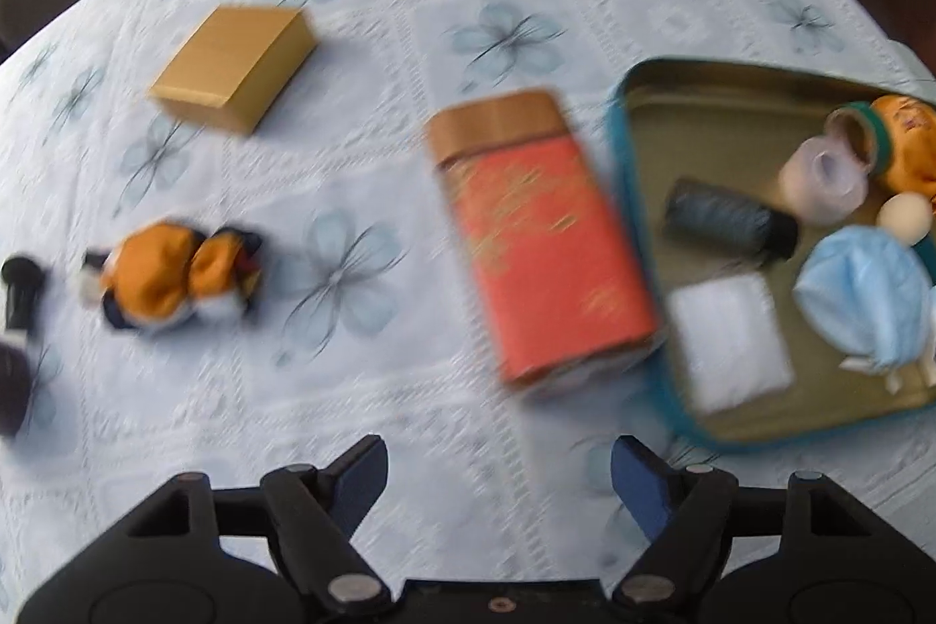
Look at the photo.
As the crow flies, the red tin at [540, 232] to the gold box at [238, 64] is 9 inches.
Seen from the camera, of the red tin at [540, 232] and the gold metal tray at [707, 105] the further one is the gold metal tray.
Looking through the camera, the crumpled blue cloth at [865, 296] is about 8 inches away.
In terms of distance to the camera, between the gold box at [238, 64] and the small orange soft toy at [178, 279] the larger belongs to the gold box.
